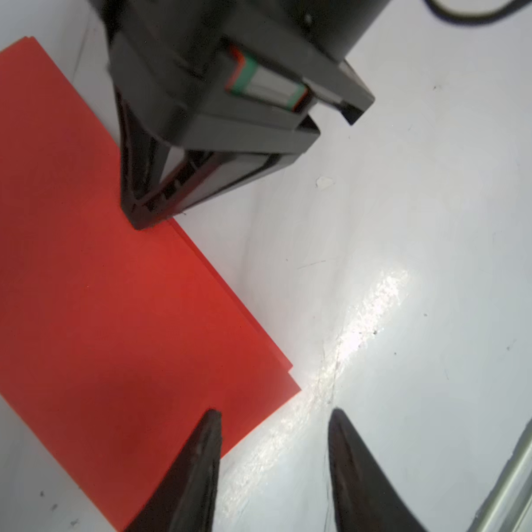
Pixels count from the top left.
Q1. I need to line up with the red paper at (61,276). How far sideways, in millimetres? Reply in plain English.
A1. Measured sideways from the fingers, the position of the red paper at (61,276) is 96 millimetres to the left.

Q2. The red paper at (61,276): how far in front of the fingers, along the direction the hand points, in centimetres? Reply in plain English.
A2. Looking down the gripper's axis, the fingertips are behind the red paper at (61,276) by 5.8 centimetres.

